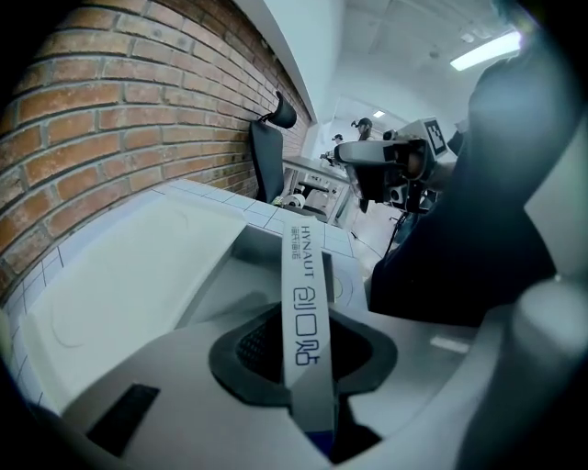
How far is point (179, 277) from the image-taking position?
92 mm

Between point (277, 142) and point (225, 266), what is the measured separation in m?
0.980

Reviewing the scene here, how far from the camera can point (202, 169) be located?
48.2 centimetres

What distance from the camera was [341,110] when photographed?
2544 millimetres

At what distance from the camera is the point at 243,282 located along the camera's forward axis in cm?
17.9

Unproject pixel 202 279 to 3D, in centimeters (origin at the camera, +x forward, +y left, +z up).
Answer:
(10.0, 7.7, -3.7)

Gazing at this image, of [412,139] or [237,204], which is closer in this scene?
[412,139]

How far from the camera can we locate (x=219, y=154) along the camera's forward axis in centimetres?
54.2

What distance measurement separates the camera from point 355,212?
204.7cm

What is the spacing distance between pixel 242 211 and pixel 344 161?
0.256 meters

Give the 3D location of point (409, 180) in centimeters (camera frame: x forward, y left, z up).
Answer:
(16.4, -16.8, 8.1)

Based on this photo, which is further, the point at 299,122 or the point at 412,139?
the point at 299,122

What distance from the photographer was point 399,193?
0.580 ft

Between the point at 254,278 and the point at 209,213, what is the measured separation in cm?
10.8

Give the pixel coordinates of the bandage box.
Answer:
[304,312]

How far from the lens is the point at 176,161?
35.0 centimetres

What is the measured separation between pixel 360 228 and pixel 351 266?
2.207 meters

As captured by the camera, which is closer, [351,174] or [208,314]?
[208,314]
